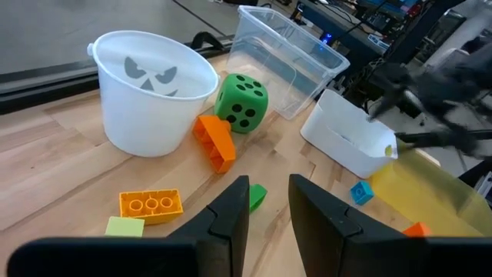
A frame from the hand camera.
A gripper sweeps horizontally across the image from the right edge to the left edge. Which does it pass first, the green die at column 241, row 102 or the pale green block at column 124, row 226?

the green die

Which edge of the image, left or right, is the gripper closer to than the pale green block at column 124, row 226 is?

right

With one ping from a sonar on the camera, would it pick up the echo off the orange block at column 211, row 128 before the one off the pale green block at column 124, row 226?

no

